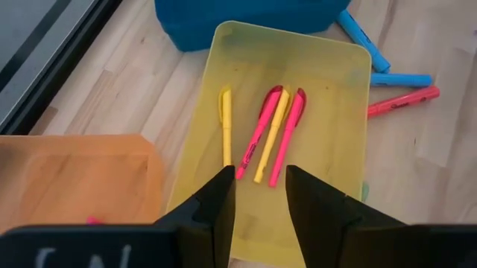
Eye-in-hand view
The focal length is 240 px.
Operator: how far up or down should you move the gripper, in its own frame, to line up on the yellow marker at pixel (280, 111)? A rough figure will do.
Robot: Down by 2 cm
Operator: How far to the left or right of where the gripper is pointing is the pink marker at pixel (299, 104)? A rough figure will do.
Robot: Right by 7 cm
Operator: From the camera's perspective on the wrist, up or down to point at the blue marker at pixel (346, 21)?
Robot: Up
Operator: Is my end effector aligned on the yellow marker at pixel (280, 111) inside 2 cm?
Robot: No
